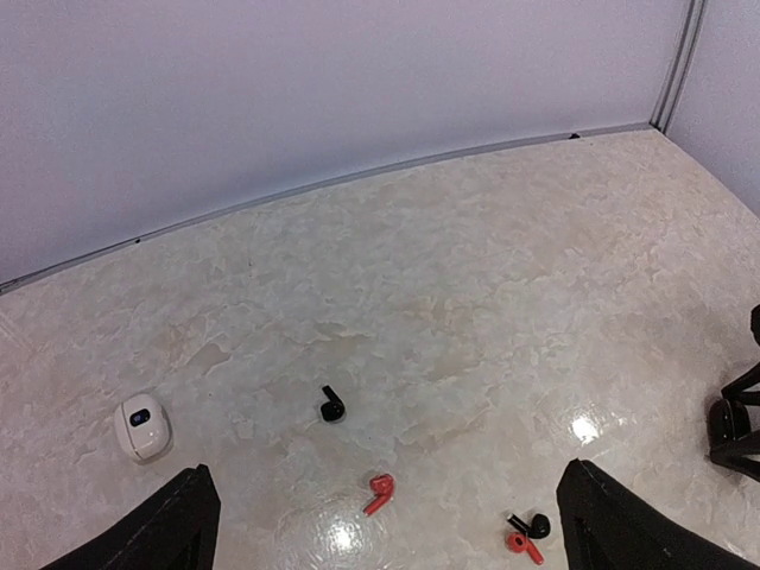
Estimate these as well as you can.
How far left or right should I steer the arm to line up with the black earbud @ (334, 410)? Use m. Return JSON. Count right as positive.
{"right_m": -0.036}
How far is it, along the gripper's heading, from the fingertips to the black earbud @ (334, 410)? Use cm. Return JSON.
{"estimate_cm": 17.2}
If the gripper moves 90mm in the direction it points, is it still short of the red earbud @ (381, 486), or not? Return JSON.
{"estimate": true}
